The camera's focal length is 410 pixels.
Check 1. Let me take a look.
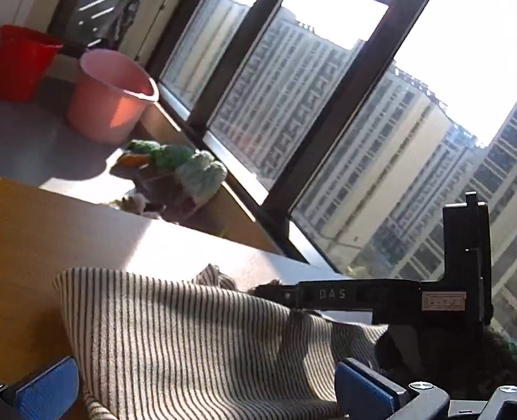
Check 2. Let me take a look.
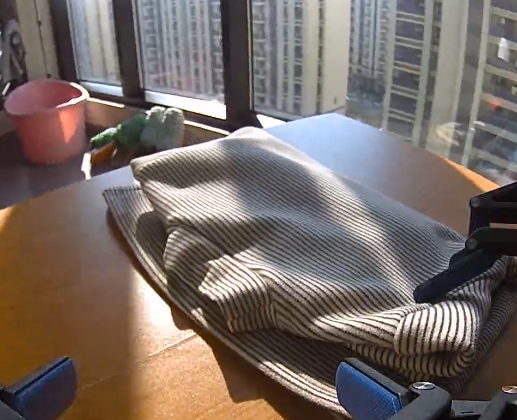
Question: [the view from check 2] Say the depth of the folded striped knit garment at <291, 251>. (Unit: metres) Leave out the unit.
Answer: 0.28

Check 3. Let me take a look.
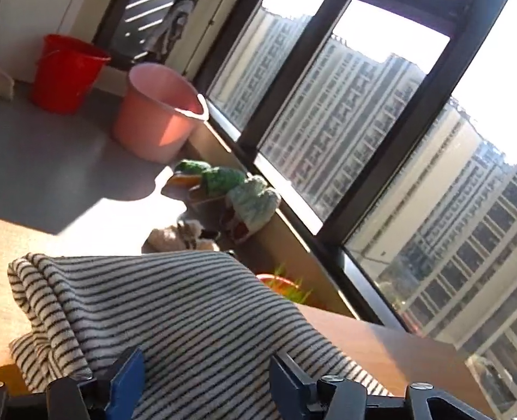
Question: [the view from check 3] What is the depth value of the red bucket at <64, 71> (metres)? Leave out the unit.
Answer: 1.62

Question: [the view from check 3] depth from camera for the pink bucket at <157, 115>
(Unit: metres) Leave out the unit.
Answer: 1.71

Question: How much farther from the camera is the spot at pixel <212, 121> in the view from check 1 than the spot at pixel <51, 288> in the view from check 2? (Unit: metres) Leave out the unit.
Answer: 1.62

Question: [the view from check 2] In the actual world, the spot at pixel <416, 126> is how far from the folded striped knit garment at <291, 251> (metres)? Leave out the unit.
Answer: 1.04

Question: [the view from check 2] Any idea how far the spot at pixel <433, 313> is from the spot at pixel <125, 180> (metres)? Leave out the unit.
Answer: 0.36

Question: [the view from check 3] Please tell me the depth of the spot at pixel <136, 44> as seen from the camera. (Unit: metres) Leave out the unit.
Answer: 2.07

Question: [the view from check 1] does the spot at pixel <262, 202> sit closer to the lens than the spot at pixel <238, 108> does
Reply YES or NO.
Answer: YES

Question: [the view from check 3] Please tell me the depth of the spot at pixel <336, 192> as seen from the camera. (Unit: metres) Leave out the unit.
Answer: 1.54

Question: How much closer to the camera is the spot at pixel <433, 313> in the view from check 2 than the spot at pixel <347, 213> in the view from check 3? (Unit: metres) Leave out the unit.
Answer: 1.18

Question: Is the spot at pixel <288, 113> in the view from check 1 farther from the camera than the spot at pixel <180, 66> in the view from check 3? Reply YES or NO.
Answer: NO

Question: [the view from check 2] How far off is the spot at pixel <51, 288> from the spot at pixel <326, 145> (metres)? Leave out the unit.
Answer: 0.39

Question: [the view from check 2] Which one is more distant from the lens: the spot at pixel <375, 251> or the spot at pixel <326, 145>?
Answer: spot at pixel <326, 145>

